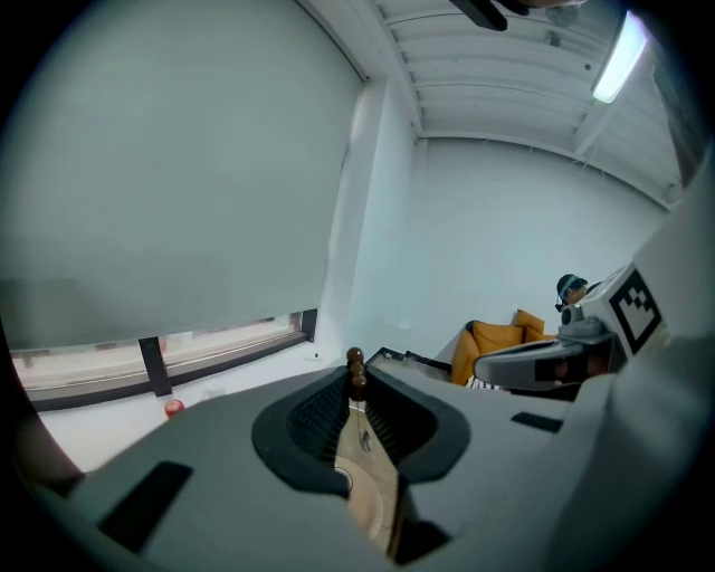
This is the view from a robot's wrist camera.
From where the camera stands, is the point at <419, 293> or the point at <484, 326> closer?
point at <484, 326>
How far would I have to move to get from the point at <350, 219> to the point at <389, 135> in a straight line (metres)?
0.78
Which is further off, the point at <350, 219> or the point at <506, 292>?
point at <506, 292>
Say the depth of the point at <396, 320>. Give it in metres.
1.87
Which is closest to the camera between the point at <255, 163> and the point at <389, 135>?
point at <255, 163>
